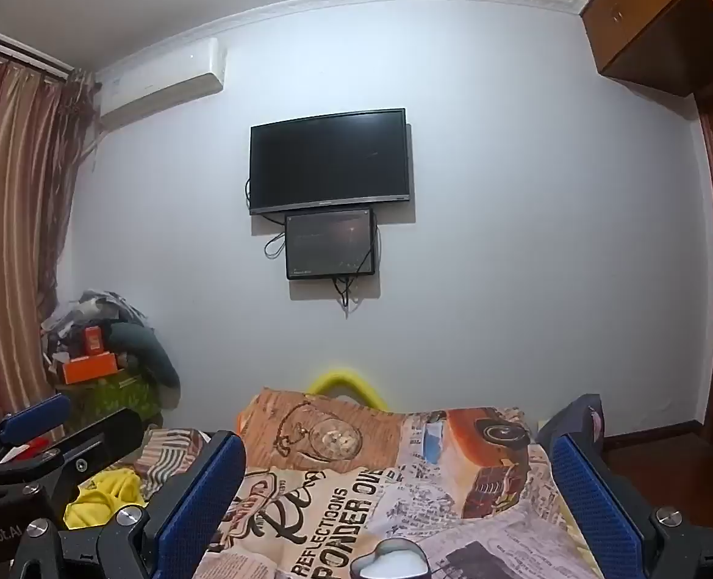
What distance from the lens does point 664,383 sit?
1.493 metres

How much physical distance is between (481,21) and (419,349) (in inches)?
69.64

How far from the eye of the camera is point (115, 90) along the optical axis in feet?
5.597

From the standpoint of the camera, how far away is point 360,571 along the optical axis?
0.374 metres

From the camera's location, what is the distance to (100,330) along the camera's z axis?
144.8 centimetres

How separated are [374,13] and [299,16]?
409 millimetres

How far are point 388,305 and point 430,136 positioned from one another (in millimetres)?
806

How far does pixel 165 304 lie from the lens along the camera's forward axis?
1810mm

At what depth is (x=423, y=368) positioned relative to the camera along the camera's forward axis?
1.656 meters

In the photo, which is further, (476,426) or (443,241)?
(443,241)

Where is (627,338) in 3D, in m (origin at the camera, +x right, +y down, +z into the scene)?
(1.348, 0.211, 1.520)

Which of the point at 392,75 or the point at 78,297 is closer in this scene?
the point at 392,75

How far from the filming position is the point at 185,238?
179.0 cm

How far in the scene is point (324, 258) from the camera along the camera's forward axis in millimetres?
1622

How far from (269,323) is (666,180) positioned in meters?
2.208

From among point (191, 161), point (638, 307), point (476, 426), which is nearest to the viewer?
point (476, 426)

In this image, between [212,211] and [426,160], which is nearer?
[426,160]

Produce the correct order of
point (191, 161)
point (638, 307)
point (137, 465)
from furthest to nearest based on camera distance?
1. point (191, 161)
2. point (638, 307)
3. point (137, 465)

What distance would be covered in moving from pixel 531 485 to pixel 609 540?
64.8 centimetres

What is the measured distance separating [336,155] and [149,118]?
1241 millimetres

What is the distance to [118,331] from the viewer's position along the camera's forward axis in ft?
5.065

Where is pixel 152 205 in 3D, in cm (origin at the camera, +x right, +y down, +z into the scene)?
(-112.1, -48.0, 181.7)

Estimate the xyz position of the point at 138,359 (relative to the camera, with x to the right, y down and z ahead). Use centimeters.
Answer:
(-109.0, 30.8, 162.0)
